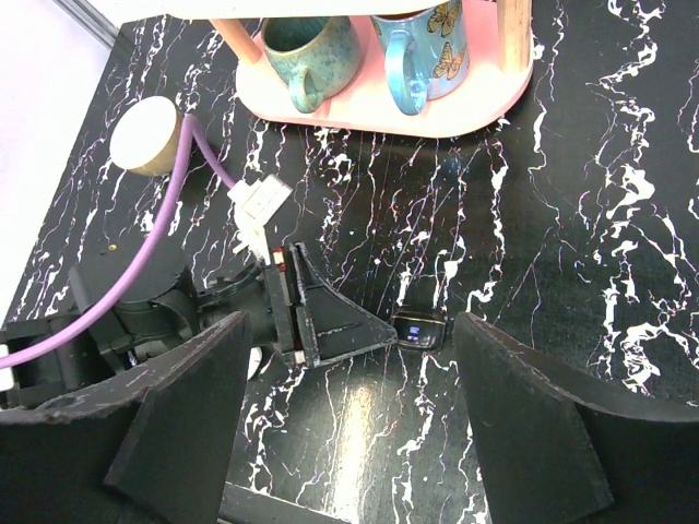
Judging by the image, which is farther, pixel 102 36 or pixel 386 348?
pixel 102 36

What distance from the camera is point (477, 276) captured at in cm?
42.5

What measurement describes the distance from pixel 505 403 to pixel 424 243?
363 mm

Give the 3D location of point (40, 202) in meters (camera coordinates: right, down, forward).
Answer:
(-0.532, -0.109, 0.720)

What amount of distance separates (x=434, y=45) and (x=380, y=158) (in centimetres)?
14.3

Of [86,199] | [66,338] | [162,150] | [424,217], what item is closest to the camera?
[66,338]

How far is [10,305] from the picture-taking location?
67.1 centimetres

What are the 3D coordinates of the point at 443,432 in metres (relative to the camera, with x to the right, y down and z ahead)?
(0.083, 0.153, 0.392)

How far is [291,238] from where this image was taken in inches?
20.39

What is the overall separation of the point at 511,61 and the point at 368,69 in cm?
16.9

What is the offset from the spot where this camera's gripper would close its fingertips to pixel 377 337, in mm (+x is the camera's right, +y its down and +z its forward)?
(22, 42, 220)

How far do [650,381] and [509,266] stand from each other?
0.15 m

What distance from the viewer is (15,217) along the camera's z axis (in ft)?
2.29

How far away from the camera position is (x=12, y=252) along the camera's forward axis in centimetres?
69.3

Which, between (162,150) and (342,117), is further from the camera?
(162,150)

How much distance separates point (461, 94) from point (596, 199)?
177 mm

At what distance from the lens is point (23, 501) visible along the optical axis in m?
0.05

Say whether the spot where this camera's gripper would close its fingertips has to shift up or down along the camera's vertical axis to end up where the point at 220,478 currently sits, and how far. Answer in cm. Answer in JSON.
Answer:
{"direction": "down", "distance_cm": 3.9}

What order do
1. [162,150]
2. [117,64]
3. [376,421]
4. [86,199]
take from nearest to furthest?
1. [376,421]
2. [162,150]
3. [86,199]
4. [117,64]

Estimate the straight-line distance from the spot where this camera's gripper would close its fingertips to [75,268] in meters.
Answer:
0.20

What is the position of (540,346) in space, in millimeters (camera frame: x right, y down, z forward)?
(169, 72, 385)

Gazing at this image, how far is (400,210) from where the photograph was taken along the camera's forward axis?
18.83 inches

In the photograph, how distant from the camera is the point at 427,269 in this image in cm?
44.6

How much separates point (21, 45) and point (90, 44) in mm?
124

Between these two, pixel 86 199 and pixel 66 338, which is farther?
pixel 86 199

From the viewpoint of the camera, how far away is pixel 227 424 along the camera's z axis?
12.4 cm

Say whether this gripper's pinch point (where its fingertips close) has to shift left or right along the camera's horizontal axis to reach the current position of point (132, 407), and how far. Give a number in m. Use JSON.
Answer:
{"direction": "left", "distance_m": 0.037}
